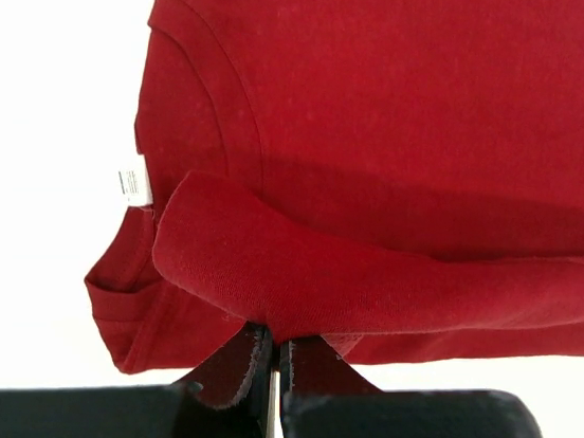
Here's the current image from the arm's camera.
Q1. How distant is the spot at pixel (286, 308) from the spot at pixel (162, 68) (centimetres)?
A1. About 15 cm, straight-line.

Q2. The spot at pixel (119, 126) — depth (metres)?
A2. I'd estimate 0.23 m.

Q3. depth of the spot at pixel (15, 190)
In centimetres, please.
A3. Around 24 cm.

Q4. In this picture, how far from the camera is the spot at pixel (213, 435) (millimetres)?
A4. It's roughly 46 mm from the lens.

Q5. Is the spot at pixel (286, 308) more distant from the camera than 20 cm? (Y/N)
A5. N.

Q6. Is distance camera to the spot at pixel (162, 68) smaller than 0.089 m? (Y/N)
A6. N.

